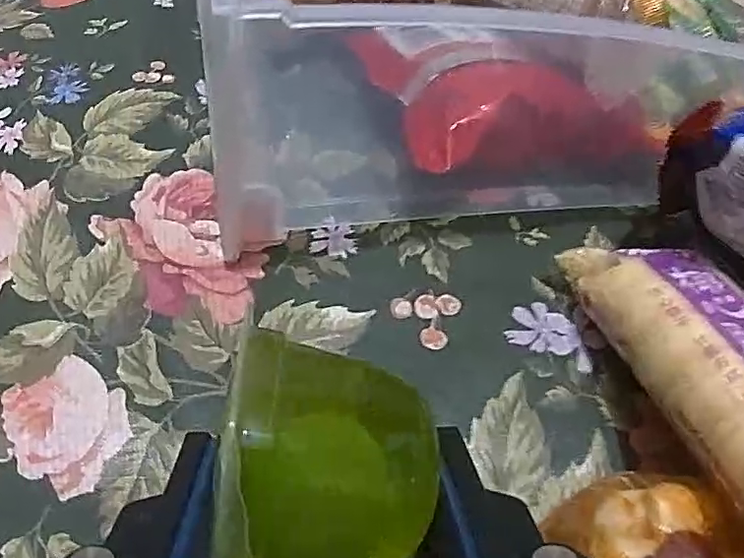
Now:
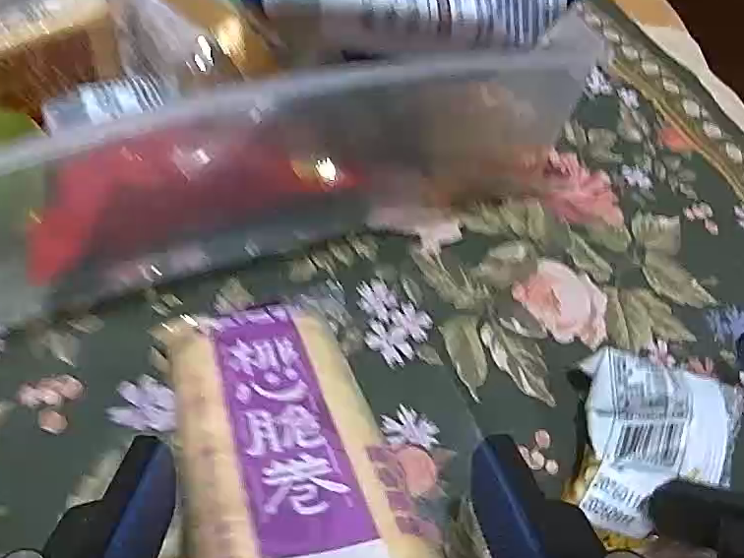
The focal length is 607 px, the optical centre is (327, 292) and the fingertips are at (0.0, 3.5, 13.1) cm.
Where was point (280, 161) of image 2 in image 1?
[642, 118]
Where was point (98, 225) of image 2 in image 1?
[491, 131]
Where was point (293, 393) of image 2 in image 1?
[743, 314]
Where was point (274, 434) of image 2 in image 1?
out of view
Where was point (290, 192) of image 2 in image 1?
[644, 150]
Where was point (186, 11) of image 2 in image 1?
out of view
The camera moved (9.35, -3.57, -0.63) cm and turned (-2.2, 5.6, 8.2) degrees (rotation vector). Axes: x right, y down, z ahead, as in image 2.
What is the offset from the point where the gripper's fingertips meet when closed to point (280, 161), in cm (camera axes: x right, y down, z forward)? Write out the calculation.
In image 1: (642, 118)
Lens distortion: too large to triangulate
Depth ≈ 16.8 cm
Right of the camera = (x − centre x) × depth / focal length = (280 − 327) × 16.8 / 607 = -1.3 cm
Down from the camera = (y − centre y) × depth / focal length = (161 − 292) × 16.8 / 607 = -3.6 cm
From the fingertips = (right, down, depth) − fingertips = (-1.3, -3.6, 16.8) − (0.0, 3.5, 13.1) = (-1.3, -7.1, 3.7) cm
Is that point where the fingertips would close? no
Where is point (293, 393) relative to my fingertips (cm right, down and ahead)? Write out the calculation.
In image 1: (743, 314)
Lens distortion: too large to triangulate
Depth ≈ 13.4 cm
Right of the camera = (x − centre x) × depth / focal length = (293 − 327) × 13.4 / 607 = -0.8 cm
Down from the camera = (y − centre y) × depth / focal length = (393 − 292) × 13.4 / 607 = 2.2 cm
From the fingertips = (right, down, depth) − fingertips = (-0.8, 2.2, 13.4) − (0.0, 3.5, 13.1) = (-0.8, -1.3, 0.3) cm
Is that point where the fingertips would close? maybe
